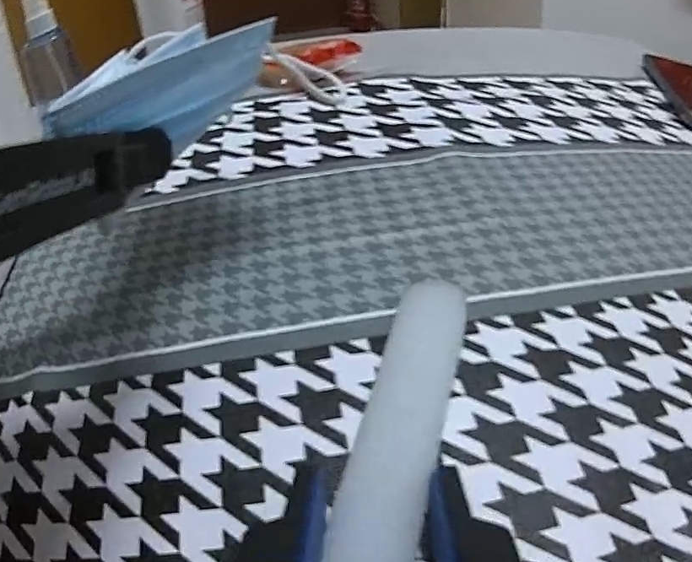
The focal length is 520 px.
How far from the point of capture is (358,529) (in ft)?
0.358

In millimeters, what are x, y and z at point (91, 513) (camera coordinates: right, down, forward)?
(-75, 65, 126)

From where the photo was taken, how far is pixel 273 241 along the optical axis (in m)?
0.214

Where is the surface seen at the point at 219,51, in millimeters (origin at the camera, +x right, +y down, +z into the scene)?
(-43, -78, 160)

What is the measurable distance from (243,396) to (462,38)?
1.393 feet

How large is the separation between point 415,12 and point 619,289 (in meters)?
2.800

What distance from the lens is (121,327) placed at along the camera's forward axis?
184mm

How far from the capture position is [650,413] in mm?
135

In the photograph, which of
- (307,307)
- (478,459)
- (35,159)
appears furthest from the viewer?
(307,307)

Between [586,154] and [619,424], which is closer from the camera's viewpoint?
[619,424]

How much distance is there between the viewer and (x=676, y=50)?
47.38 inches

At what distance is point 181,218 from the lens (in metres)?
0.237

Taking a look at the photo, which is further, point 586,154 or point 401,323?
point 586,154

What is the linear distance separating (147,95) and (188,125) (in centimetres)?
2.3

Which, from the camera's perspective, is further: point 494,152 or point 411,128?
point 411,128

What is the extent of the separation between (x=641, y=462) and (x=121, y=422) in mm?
159

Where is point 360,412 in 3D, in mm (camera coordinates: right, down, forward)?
(4, 38, 147)

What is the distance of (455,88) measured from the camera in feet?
1.120

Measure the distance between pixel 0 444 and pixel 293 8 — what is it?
12.760 ft

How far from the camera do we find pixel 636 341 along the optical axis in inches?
6.20

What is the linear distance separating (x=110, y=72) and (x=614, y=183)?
0.239 meters

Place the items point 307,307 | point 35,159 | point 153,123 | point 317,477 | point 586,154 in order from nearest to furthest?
point 35,159
point 317,477
point 153,123
point 307,307
point 586,154

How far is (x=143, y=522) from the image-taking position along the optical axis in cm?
12.3
